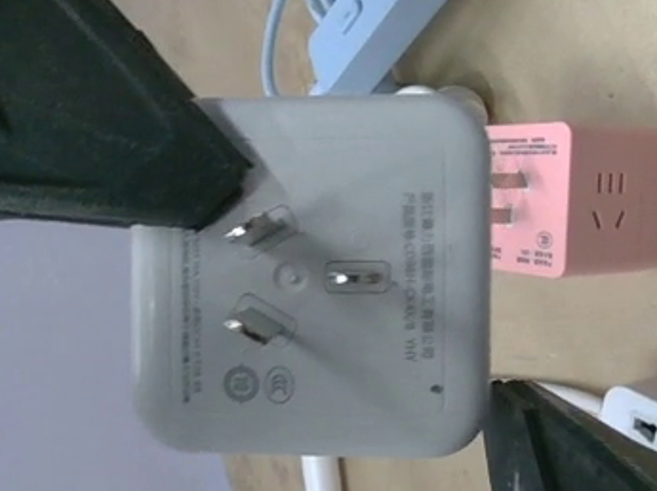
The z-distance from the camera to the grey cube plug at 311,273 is 12.5 cm.
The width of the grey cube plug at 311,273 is 5.5 cm.
